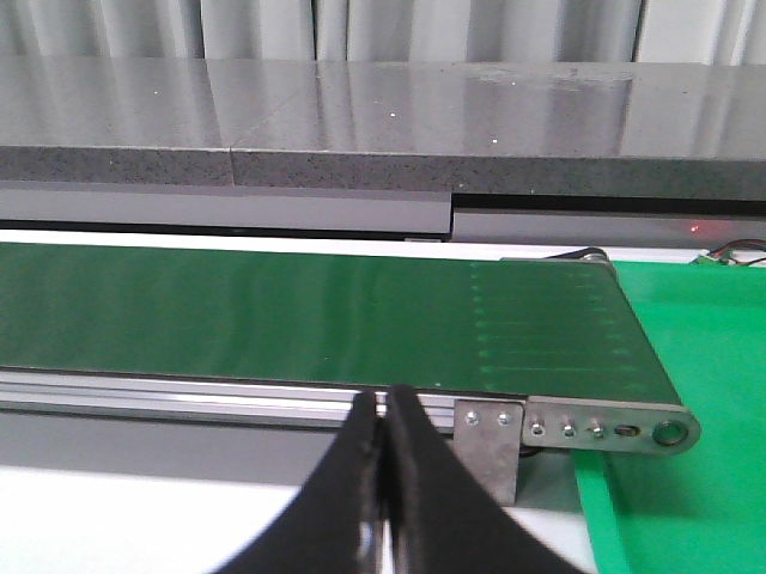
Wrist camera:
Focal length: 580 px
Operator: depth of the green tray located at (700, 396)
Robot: 38.3cm.
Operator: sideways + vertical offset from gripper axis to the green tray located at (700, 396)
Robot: Right: 20.6cm / down: 13.7cm.
